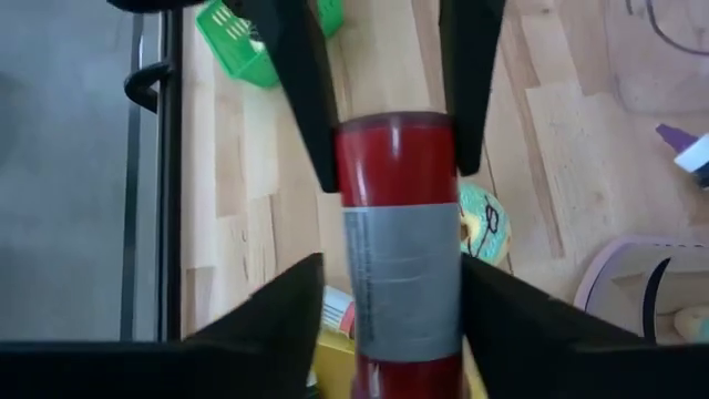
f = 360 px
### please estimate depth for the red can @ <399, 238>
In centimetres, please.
8 centimetres

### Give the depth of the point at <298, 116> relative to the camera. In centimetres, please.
9 centimetres

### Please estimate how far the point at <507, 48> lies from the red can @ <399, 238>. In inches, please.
13 inches

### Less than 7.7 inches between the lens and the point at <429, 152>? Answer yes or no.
Yes

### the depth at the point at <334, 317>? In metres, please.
0.32 metres

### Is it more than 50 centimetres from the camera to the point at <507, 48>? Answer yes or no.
No

